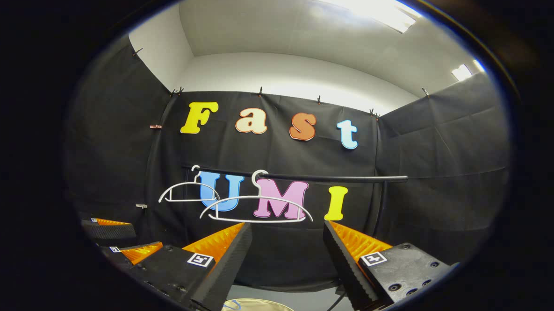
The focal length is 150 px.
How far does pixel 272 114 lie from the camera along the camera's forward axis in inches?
41.98

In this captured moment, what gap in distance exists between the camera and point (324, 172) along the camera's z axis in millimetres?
1013

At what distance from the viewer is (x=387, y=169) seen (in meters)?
0.959

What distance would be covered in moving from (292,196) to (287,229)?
27.4cm

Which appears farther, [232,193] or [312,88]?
[312,88]

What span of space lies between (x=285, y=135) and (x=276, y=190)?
0.429 metres

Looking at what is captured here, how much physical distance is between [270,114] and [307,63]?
46.17 inches

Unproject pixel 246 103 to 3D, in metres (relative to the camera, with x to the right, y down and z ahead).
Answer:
(-0.235, -0.448, 1.064)

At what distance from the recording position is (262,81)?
1404 mm

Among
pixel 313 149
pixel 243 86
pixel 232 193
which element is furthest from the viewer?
pixel 243 86

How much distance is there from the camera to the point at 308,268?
0.846m

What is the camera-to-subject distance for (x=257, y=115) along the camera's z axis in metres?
1.047

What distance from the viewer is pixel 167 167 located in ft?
2.899

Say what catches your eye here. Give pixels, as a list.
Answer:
- small hanger [188, 192]
- larger hanger [255, 208]

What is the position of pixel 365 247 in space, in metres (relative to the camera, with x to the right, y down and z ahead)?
(0.060, 0.073, 0.072)

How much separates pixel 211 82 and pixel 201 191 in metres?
1.264

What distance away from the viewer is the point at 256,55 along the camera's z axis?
1504mm

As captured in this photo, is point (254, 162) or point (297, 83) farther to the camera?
point (297, 83)
